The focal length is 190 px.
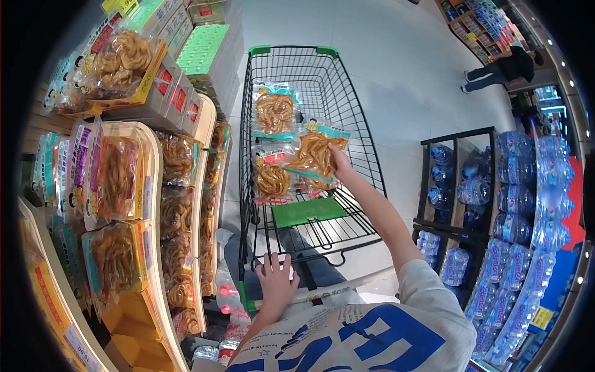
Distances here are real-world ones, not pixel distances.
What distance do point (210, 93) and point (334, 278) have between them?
1.039 m

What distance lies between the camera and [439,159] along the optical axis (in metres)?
1.622

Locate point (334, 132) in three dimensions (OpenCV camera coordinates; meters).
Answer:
(0.091, -0.234, 0.645)

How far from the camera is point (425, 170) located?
1798mm

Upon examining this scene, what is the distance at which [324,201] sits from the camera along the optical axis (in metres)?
0.786

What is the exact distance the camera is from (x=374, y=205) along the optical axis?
45.6 cm

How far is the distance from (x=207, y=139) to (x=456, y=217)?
1.886 m

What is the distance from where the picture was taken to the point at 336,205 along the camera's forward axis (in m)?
0.757

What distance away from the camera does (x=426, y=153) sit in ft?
5.835

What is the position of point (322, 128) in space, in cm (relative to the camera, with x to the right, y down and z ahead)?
(4.9, -25.3, 65.1)

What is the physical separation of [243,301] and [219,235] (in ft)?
2.894

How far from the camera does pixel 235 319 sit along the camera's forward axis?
1.127 m

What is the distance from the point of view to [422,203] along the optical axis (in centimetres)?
176.6

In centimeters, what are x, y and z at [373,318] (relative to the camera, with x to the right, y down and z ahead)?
(9.4, 17.5, 22.6)

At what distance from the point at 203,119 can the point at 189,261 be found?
2.114 feet

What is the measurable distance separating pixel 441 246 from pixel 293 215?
1.511 meters

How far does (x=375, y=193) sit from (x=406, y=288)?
10.72 inches

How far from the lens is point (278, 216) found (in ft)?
2.228
